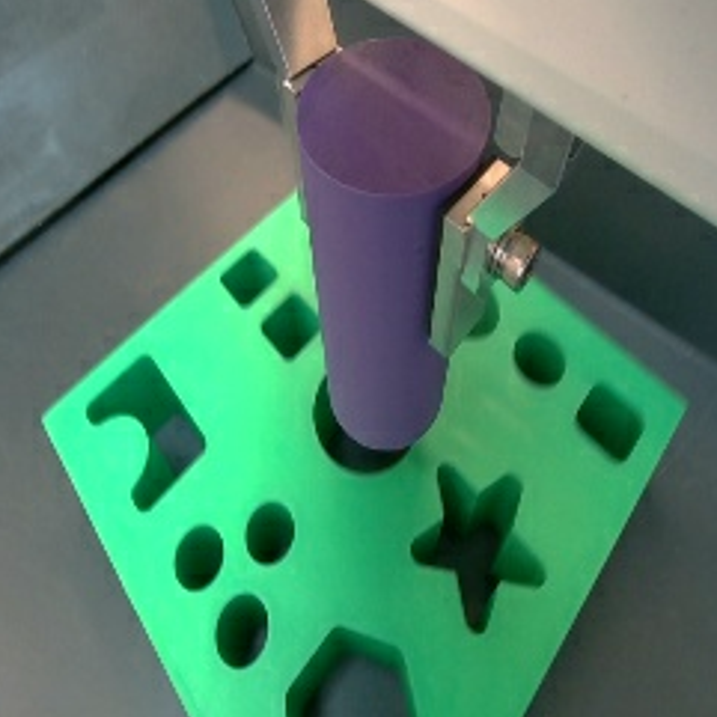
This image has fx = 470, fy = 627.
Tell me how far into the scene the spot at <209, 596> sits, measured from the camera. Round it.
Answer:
approximately 8 in
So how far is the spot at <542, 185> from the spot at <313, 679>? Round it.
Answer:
approximately 7 in
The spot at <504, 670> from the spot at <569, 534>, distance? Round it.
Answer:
approximately 2 in
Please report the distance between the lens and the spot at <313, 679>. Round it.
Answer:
approximately 8 in
